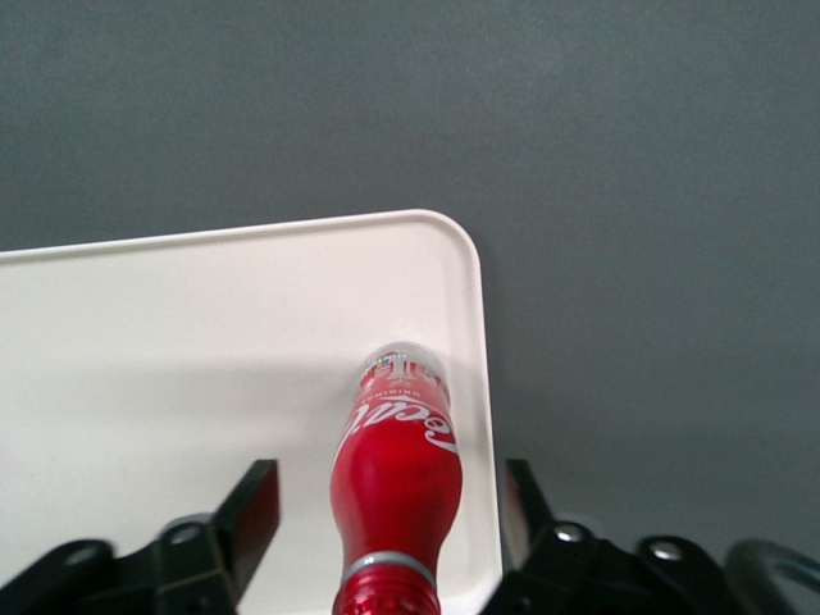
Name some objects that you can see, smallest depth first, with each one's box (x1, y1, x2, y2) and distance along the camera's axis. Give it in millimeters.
- red Coca-Cola bottle: [331, 342, 461, 615]; 149 mm
- white tray: [0, 210, 501, 615]; 286 mm

